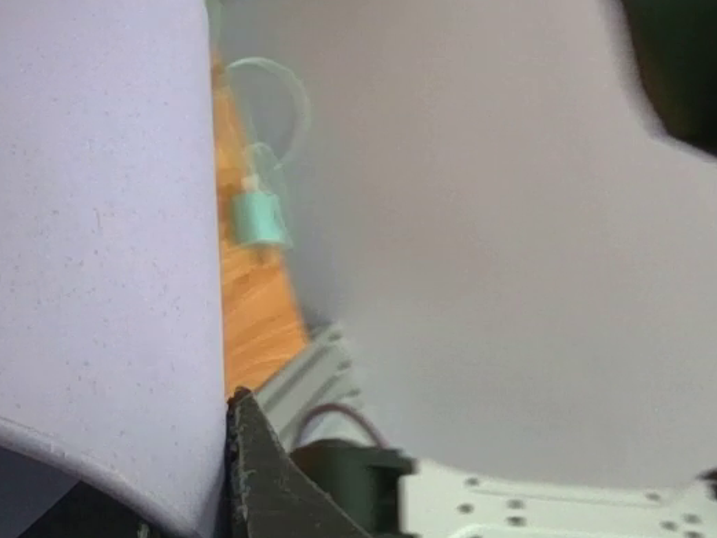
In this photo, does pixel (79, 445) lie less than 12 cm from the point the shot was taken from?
Yes.
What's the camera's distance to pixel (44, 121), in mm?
113 mm.
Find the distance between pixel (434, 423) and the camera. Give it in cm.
88.4 cm.
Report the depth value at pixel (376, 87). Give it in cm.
79.0 cm.
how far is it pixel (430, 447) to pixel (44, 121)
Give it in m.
0.813 m.
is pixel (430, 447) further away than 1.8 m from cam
No.
